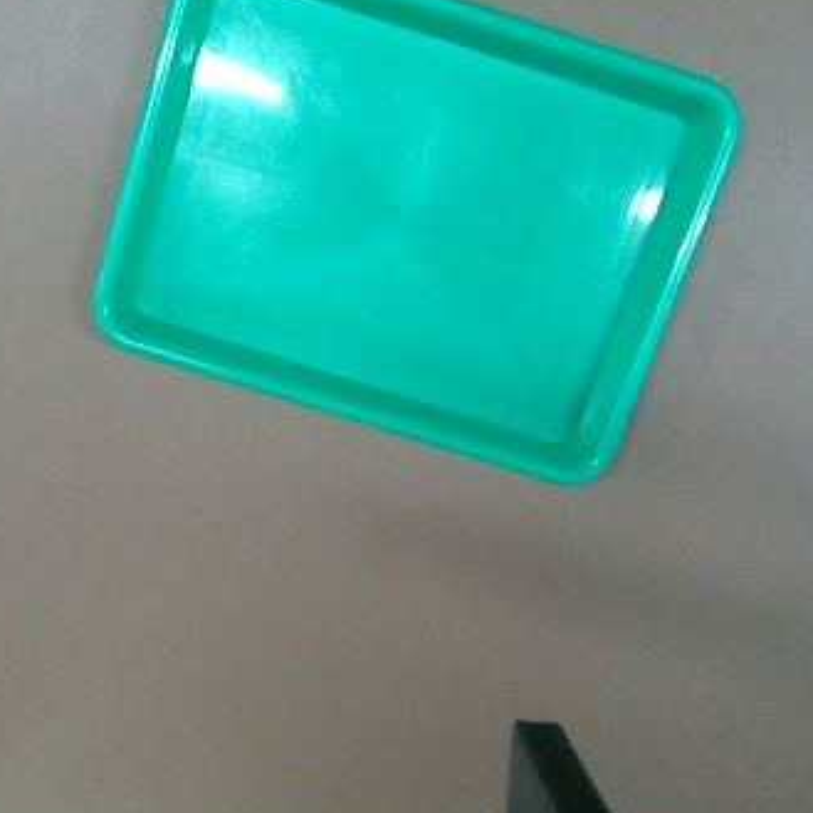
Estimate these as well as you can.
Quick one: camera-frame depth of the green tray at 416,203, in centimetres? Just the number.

58.9

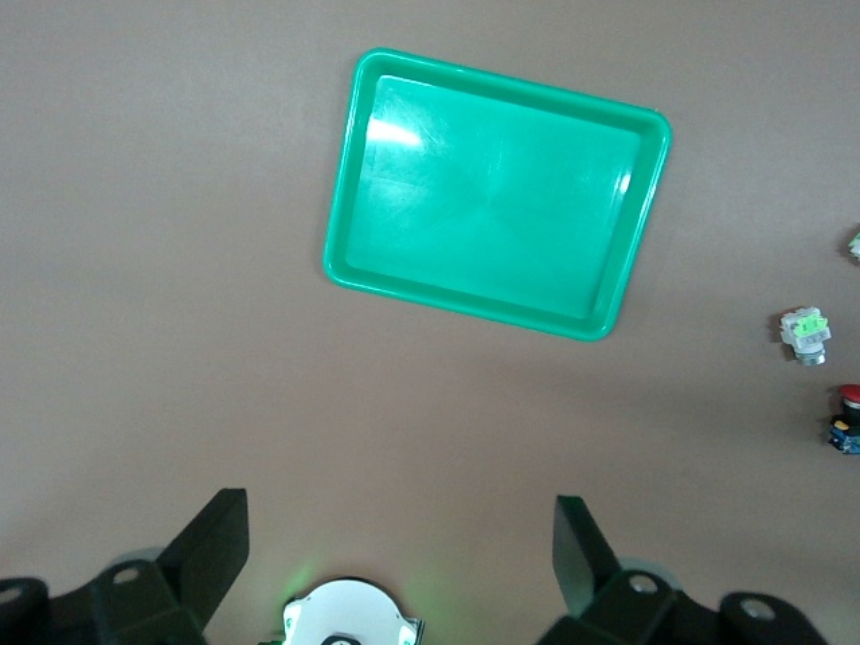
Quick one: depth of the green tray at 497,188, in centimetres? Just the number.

57.9

